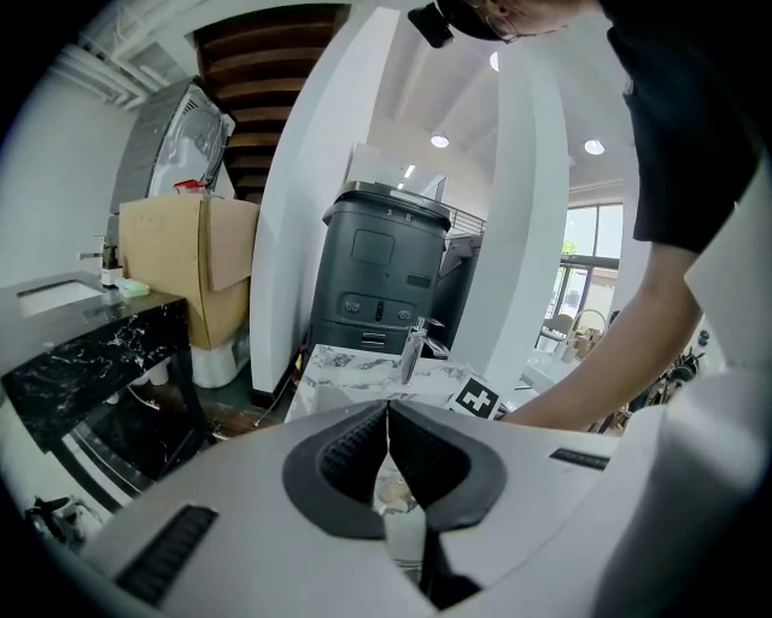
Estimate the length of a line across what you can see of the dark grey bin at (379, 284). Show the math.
Physical span ~ 50.9 cm
Opposite edges: (318, 271), (434, 287)
Span in the image = sqrt((434 - 318)**2 + (287 - 271)**2) = 117 px
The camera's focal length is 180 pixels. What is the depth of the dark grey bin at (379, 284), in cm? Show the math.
Depth = focal length * physical span / span in the image = 180 * 50.9 / 117 = 78.3 cm
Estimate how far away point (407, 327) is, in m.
0.809
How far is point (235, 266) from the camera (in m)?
0.474
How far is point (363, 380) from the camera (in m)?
0.407
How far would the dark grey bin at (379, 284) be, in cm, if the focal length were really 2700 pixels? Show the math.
Depth = focal length * physical span / span in the image = 2700 * 50.9 / 117 = 1174.6 cm
